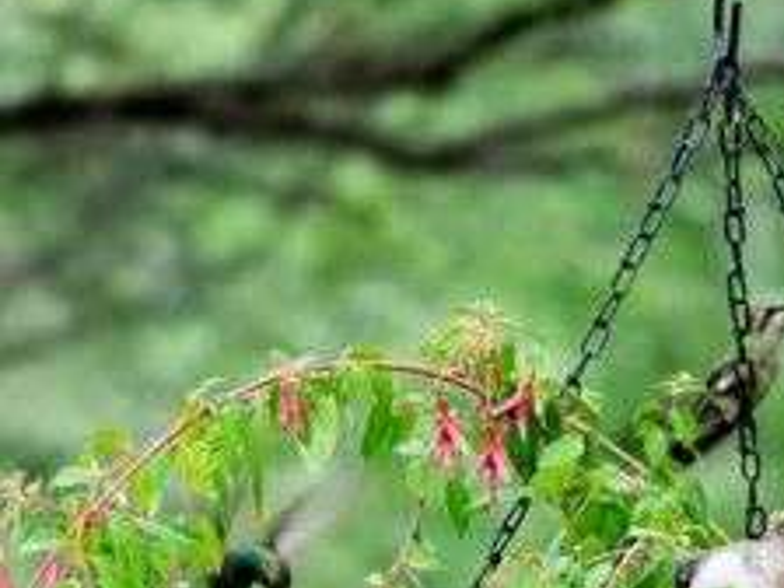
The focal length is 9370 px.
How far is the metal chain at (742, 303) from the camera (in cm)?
475.1
